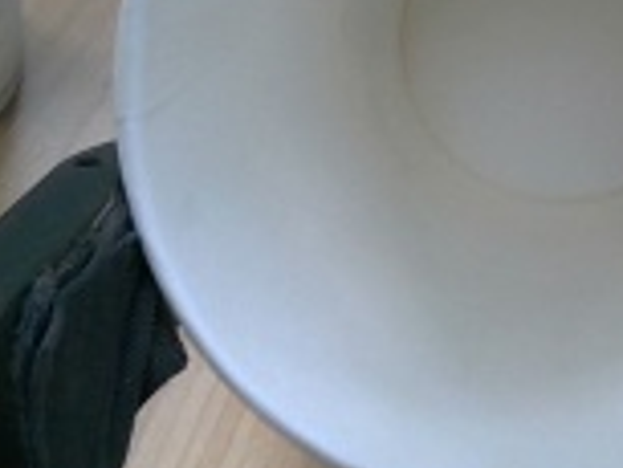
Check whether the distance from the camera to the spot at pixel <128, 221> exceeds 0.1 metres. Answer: no
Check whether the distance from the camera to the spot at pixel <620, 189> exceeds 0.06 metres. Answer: yes
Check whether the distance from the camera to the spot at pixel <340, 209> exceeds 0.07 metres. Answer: yes
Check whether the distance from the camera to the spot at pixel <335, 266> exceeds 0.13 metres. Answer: no
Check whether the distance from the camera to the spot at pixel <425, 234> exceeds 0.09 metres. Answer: yes
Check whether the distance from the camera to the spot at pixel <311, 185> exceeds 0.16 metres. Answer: no
